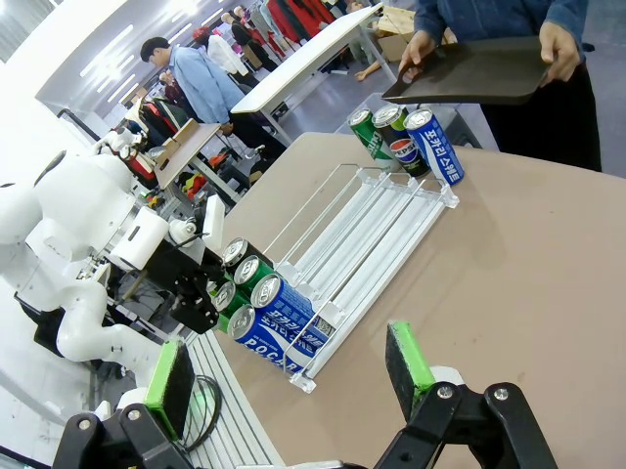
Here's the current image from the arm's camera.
Measured from the camera, is the point at (228,265) farther than the point at (604,190)?

yep

Measured from the camera, is the point at (361,50) farther than the point at (423,273)?

yep

Measured from the camera, is the point at (452,115) farther than the point at (414,309)?

yep

Estimate depth: the point at (195,188).

Depth: 342.4 cm.

Based on this photo, what's the distance between the point at (195,188) and the point at (452,115)?

The distance is about 272.0 cm.

Compute the norm of the vector from the point at (423,273) to the point at (228,265).

Close to 30.6 cm.

how far is it the point at (414,309) to the point at (361,50)

I'd say 394.1 cm.

